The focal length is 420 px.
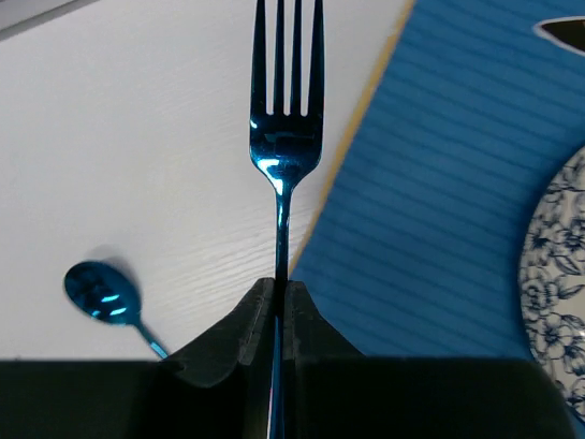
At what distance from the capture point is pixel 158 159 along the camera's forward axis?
30.1 centimetres

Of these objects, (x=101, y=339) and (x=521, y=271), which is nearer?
(x=521, y=271)

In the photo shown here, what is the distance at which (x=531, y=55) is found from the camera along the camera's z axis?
273mm

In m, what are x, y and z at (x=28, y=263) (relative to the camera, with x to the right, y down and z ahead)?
(-0.195, 0.033, 0.308)

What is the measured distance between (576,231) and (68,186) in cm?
34.7

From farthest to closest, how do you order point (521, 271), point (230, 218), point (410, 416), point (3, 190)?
1. point (3, 190)
2. point (230, 218)
3. point (521, 271)
4. point (410, 416)

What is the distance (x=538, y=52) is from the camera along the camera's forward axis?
0.272 m

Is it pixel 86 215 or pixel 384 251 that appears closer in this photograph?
pixel 384 251

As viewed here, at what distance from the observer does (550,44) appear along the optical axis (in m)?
0.272

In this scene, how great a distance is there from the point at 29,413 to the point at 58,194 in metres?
0.318

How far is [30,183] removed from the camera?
1.025ft

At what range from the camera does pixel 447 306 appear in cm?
26.7

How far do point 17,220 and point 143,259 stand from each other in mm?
103

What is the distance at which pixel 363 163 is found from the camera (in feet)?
0.913

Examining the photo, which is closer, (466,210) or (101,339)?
(466,210)

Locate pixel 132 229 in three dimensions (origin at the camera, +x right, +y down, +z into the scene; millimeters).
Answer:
(-114, 7, 300)

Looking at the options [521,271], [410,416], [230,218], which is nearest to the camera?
[410,416]

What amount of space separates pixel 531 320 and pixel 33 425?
0.274 m

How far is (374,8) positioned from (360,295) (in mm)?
194

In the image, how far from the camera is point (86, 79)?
0.313m

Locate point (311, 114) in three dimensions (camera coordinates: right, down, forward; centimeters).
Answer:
(0.6, -3.3, 13.5)

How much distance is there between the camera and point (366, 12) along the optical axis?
0.290 meters
